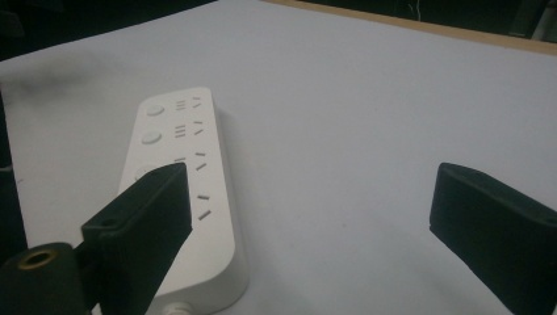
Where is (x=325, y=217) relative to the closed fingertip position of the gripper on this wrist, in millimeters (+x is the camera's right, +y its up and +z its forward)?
(23, -33, 78)

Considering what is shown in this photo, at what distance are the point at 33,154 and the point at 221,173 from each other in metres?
0.222

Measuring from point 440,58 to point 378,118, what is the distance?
0.167 m

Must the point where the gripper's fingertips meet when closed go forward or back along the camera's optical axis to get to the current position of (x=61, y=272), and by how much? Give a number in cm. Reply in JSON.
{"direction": "back", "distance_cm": 6.1}

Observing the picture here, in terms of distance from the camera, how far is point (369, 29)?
46.1 cm

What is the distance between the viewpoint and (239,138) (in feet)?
0.872

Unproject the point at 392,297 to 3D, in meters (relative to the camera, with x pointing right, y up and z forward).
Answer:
(0.060, -0.073, 0.149)

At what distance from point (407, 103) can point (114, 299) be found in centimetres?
29.5

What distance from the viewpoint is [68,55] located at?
0.491 metres

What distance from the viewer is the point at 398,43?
408mm

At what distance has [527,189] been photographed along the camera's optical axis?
7.65 inches

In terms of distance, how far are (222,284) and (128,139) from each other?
20.2cm

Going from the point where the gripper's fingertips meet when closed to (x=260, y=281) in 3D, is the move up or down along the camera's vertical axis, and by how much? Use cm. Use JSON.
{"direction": "down", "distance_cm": 6.4}

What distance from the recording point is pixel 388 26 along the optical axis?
46.3 centimetres

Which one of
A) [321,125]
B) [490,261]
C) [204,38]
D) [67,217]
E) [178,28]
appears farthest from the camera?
[178,28]

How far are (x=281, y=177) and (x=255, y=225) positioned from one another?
0.047m

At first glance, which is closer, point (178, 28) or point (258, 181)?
point (258, 181)

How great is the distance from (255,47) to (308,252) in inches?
14.01

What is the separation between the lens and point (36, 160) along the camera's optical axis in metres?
0.267

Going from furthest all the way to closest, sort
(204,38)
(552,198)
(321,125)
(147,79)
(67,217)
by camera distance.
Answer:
1. (204,38)
2. (147,79)
3. (321,125)
4. (67,217)
5. (552,198)

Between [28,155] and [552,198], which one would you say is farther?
[28,155]

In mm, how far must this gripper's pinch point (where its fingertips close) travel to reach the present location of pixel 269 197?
99

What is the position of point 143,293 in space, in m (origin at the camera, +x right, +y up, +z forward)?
(-0.031, -0.031, 0.066)

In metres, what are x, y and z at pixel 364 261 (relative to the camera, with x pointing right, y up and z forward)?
(0.050, -0.061, 0.165)

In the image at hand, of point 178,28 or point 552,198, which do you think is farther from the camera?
point 178,28

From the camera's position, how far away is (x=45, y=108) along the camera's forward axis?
1.140 ft

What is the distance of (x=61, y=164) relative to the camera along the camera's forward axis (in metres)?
0.259
